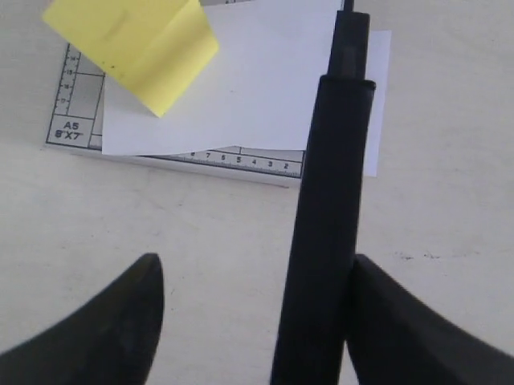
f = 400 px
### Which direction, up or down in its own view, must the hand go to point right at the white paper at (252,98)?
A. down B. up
B. up

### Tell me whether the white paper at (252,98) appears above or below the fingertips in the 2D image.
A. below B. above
B. above

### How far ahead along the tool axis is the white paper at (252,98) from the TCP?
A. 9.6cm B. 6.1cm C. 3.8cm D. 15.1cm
D. 15.1cm

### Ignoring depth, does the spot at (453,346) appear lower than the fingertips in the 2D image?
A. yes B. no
A. yes

